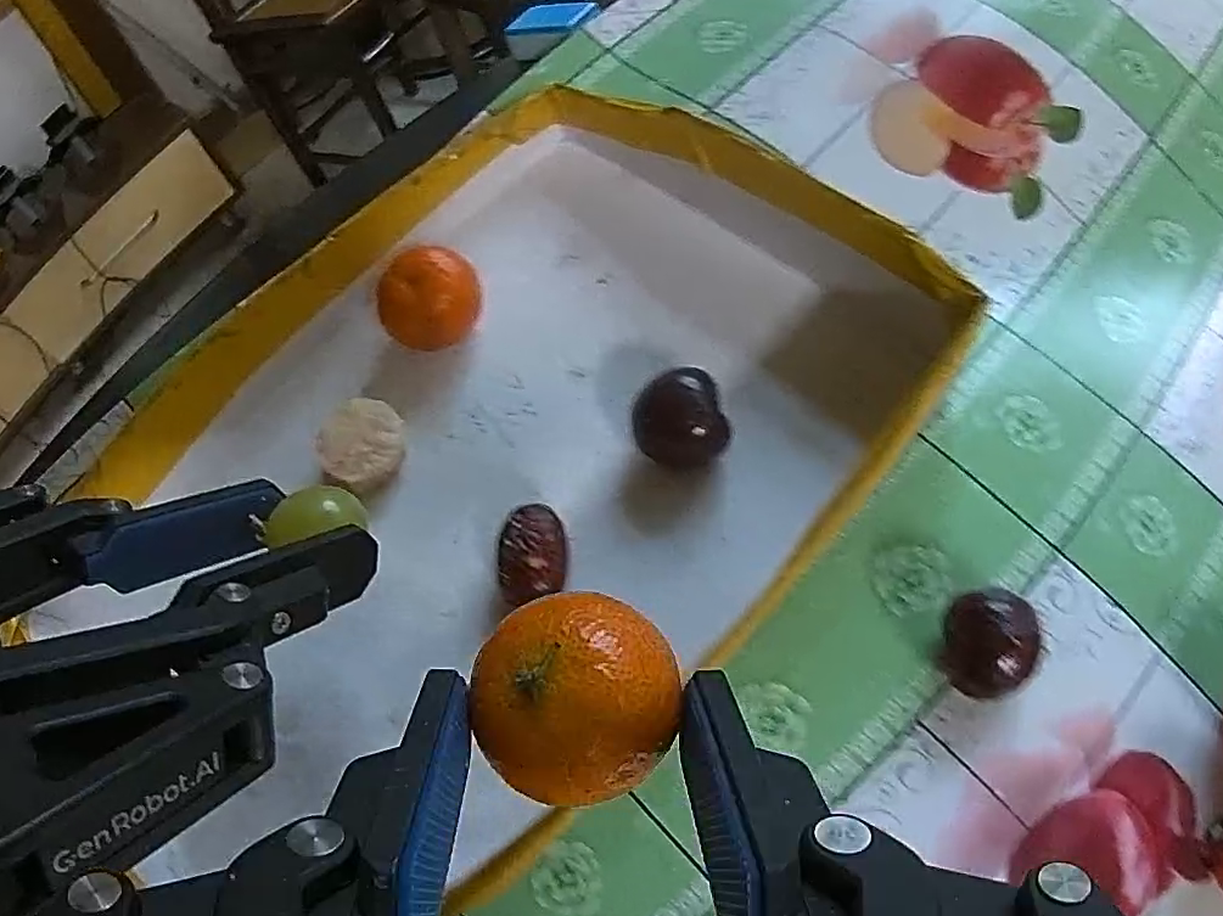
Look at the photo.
[request] How much jaw opening does the orange near (578,685) require in cm?
[reply] 3.3
[request] Which has the larger depth value, the orange near (578,685) or the dark cherry near (991,636)?
[reply] dark cherry
